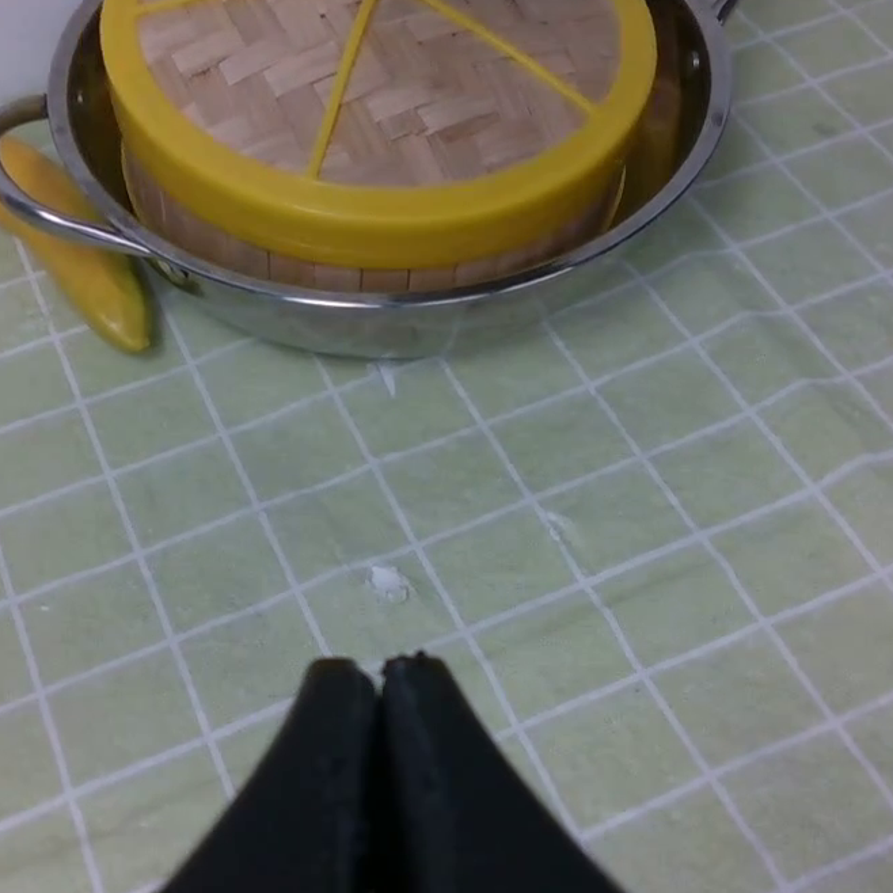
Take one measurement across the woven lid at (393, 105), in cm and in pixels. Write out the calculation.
True size ≈ 19.7 cm
Endpoints: (116, 105), (642, 105)
Size in pixels = 642 - 116 = 526 px
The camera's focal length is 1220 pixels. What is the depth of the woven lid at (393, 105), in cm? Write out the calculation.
Distance from the camera = focal length × true size / size in pixels = 1220 × 19.7 / 526 = 45.7 cm
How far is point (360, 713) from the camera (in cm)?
10.1
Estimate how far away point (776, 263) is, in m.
0.53
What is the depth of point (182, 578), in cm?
44.4
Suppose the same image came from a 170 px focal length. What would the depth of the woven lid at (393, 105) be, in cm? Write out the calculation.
Distance from the camera = focal length × true size / size in pixels = 170 × 19.7 / 526 = 6.4 cm
